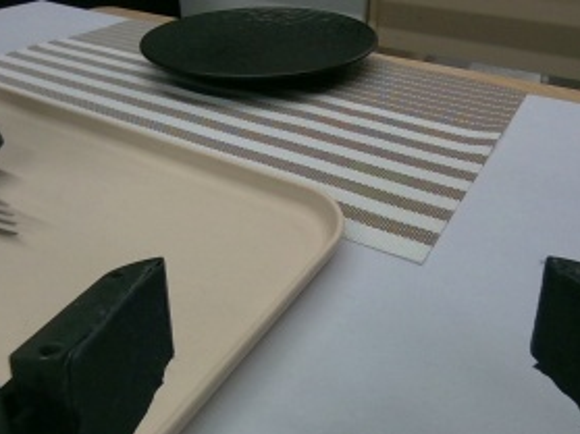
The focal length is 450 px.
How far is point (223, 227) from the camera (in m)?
0.223
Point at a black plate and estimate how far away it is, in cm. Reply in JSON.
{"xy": [260, 44], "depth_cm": 42.4}
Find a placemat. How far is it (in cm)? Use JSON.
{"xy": [385, 138], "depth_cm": 30.0}
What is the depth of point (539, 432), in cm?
14.5
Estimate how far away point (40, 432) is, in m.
0.064
